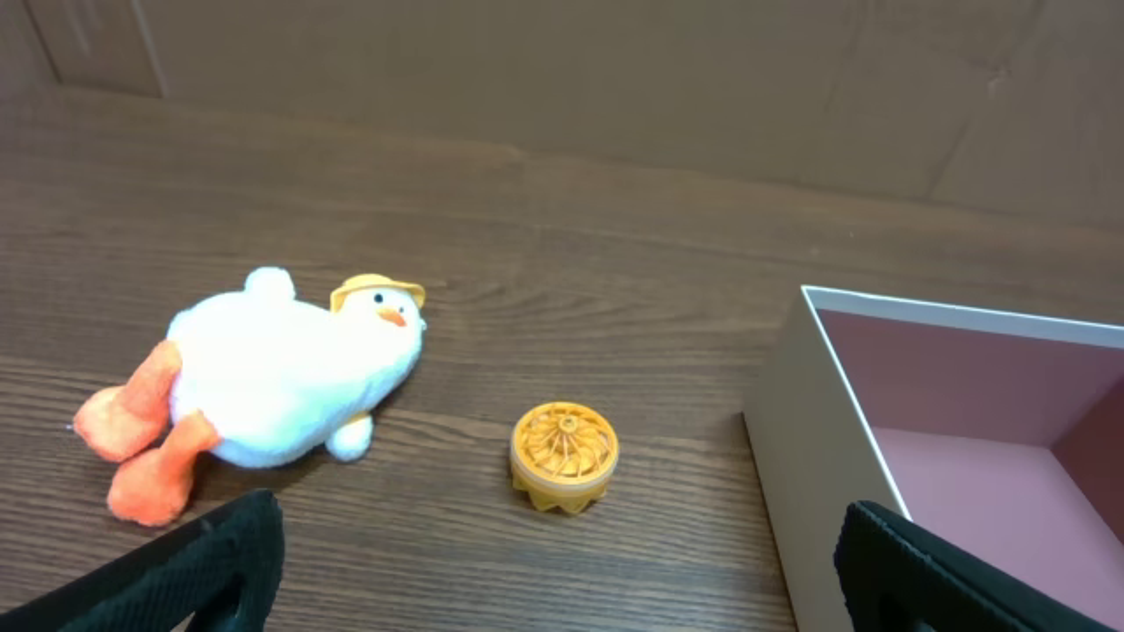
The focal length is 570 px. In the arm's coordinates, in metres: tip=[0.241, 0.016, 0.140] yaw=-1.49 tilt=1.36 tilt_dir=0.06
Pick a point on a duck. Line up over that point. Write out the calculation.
Duck: pixel (271, 369)
Where the gripper would land: below the picture
Offset right in the picture ≈ -0.110 m
Offset up in the picture ≈ 0.117 m
Picture right, in the arm's axes = (cos(yaw), sin(yaw)) = (cos(-1.49), sin(-1.49)) = (0.081, -0.997)
Picture up, in the arm's axes = (-sin(yaw), cos(yaw)) = (0.997, 0.081)
Move = offset right × picture right + offset up × picture up = -0.110 × (0.081, -0.997) + 0.117 × (0.997, 0.081) = (0.108, 0.119) m
Target = tip + move = (0.241, 0.016) + (0.108, 0.119) = (0.349, 0.135) m
Length of the move = √(0.108² + 0.119²) = 0.161 m
Lined up already (within 0.02 m)? 0.161 ≥ 0.02, so no
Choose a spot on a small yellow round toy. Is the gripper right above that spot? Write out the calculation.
Small yellow round toy: pixel (564, 438)
Where the gripper would land: below the picture
Offset right in the picture ≈ 0.018 m
Offset up in the picture ≈ 0.126 m
Picture right, in the arm's axes = (cos(yaw), sin(yaw)) = (cos(-1.49), sin(-1.49)) = (0.081, -0.997)
Picture up, in the arm's axes = (-sin(yaw), cos(yaw)) = (0.997, 0.081)
Move = offset right × picture right + offset up × picture up = 0.018 × (0.081, -0.997) + 0.126 × (0.997, 0.081) = (0.127, -0.008) m
Target = tip + move = (0.241, 0.016) + (0.127, -0.008) = (0.368, 0.008) m
Length of the move = √(0.127² + (-0.008)²) = 0.127 m
Lined up (within 0.02 m)? 0.127 ≥ 0.02, so no
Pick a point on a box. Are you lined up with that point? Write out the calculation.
Box: pixel (935, 409)
Where the gripper would land: below the picture
Offset right in the picture ≈ 0.230 m
Offset up in the picture ≈ 0.167 m
Picture right, in the arm's axes = (cos(yaw), sin(yaw)) = (cos(-1.49), sin(-1.49)) = (0.081, -0.997)
Picture up, in the arm's axes = (-sin(yaw), cos(yaw)) = (0.997, 0.081)
Move = offset right × picture right + offset up × picture up = 0.230 × (0.081, -0.997) + 0.167 × (0.997, 0.081) = (0.185, -0.216) m
Target = tip + move = (0.241, 0.016) + (0.185, -0.216) = (0.426, -0.200) m
Length of the move = √(0.185² + (-0.216)²) = 0.284 m
Lined up (within 0.02 m)? 0.284 ≥ 0.02, so no
